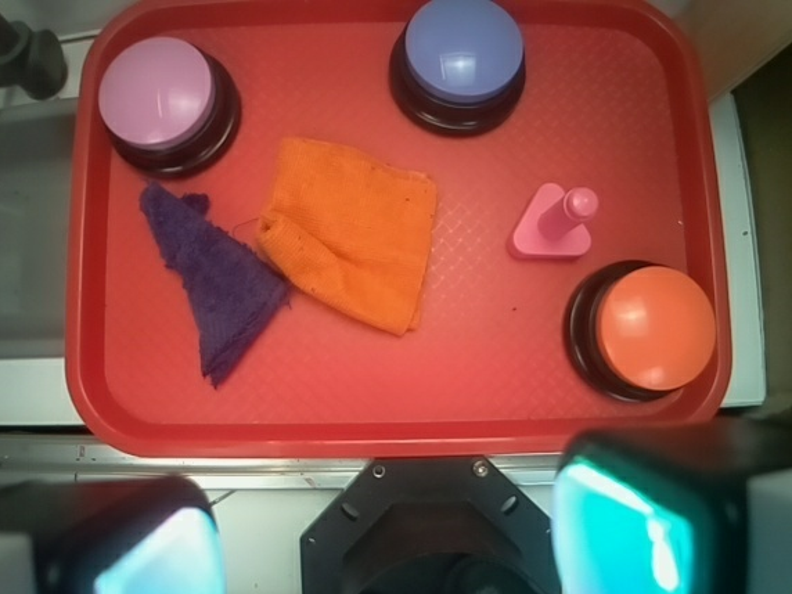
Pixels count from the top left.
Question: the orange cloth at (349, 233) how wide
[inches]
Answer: 4.0 in

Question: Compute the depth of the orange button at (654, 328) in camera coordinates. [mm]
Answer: 253 mm

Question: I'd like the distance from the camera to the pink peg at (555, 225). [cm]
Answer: 26.5 cm

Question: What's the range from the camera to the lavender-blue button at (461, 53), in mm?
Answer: 263 mm

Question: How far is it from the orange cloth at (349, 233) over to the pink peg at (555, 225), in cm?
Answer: 12.2 cm

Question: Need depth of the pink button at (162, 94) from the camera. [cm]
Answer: 26.1 cm

